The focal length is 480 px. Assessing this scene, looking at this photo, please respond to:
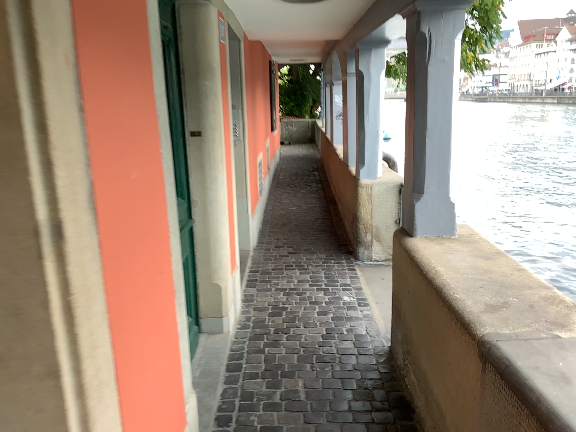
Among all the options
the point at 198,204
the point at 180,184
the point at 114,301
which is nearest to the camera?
the point at 114,301

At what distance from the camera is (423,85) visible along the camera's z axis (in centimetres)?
234

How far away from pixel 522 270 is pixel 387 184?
235 cm

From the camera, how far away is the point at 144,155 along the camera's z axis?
127 centimetres

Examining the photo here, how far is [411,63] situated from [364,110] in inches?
71.2

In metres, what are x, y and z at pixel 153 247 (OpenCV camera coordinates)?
(-0.36, 0.09, 1.33)

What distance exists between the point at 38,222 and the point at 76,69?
0.29 metres

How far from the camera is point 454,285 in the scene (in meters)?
1.80

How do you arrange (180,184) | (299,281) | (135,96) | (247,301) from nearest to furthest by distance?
(135,96)
(180,184)
(247,301)
(299,281)

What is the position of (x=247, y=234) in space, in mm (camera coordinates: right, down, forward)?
(-346, 173, 4641)

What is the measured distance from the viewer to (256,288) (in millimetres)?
3818

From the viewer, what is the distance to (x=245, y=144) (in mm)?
4285

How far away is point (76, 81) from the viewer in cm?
88

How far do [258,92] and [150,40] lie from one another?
3645mm

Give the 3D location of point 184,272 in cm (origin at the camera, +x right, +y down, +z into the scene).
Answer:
(-53, 30, 256)

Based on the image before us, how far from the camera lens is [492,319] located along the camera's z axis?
5.01ft

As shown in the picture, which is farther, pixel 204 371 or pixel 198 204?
pixel 198 204

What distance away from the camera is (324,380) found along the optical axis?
2510 mm

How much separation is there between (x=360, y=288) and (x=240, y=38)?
7.61 feet

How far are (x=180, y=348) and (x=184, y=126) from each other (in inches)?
50.0

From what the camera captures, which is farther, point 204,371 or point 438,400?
point 204,371

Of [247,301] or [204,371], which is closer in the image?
[204,371]

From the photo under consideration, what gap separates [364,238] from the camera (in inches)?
174
